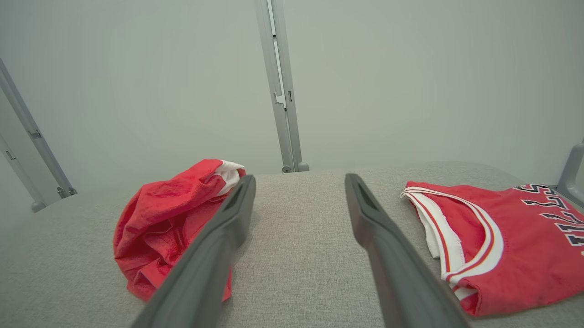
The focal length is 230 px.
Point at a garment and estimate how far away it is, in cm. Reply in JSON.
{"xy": [167, 213], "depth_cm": 22.4}
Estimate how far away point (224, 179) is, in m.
0.274
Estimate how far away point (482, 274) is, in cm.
19.6
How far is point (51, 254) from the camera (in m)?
0.338
